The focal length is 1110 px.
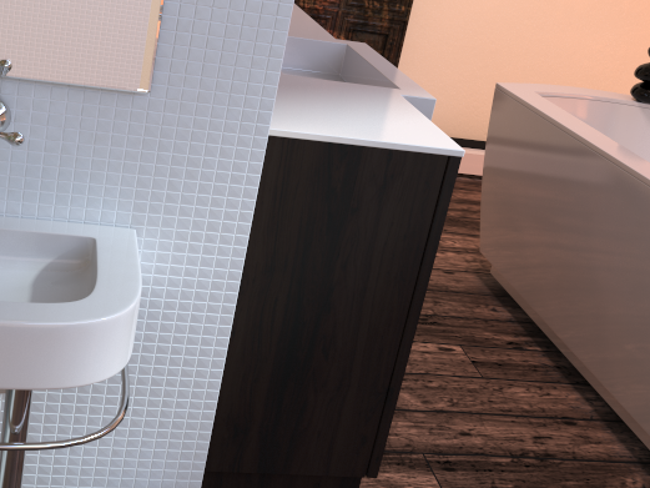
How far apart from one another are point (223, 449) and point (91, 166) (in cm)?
72

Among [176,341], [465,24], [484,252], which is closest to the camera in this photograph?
[176,341]

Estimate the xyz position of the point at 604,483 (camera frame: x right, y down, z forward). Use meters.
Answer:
(0.66, 0.57, 2.63)

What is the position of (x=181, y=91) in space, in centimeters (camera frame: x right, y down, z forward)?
(-19, -20, 144)

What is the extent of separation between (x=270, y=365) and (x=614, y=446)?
4.14 ft

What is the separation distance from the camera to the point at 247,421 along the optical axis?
1.96 m

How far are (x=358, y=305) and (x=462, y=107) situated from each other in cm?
349

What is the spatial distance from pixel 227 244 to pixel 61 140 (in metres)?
0.27

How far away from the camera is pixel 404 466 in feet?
8.36

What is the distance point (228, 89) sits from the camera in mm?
1446

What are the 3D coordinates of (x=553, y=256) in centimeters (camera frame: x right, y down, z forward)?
(67, 4, 324)

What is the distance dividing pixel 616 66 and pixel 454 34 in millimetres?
841

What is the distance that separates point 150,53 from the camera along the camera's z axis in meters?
1.39

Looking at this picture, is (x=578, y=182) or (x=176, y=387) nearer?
(x=176, y=387)

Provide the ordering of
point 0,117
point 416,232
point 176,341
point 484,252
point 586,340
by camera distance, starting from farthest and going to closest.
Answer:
1. point 484,252
2. point 586,340
3. point 416,232
4. point 176,341
5. point 0,117

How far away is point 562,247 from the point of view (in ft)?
10.5

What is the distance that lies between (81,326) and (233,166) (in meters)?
0.38

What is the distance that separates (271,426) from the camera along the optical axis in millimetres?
1979

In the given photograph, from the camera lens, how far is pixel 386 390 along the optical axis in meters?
1.99

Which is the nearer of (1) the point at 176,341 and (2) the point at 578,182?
(1) the point at 176,341

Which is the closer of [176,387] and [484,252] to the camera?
[176,387]

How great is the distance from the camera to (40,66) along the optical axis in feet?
4.50

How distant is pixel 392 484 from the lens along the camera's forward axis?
246 centimetres
